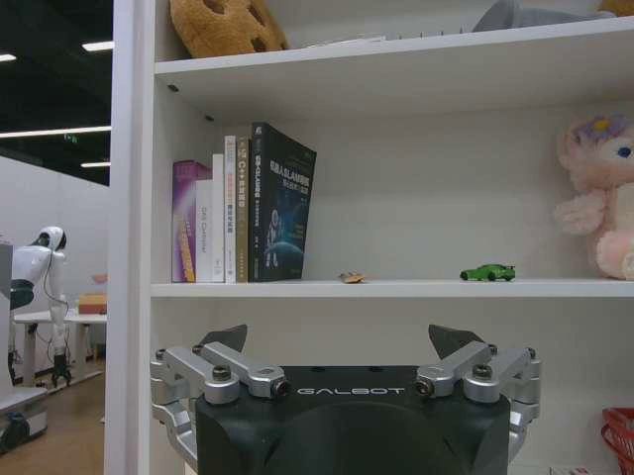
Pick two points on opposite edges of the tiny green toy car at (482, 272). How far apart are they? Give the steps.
Actual size ≈ 7.6 cm
Edges: (461, 272), (515, 272)
Apparent size = 515 - 461 = 54 px
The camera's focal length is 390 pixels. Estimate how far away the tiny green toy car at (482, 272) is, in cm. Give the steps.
Distance = focal length · actual size / apparent size = 390 · 7.6 / 54 = 54.9 cm
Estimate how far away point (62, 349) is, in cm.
267.9
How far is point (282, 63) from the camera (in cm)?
57.1
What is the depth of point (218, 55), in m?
0.61
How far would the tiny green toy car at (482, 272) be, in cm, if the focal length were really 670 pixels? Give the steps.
Distance = focal length · actual size / apparent size = 670 · 7.6 / 54 = 94.3 cm
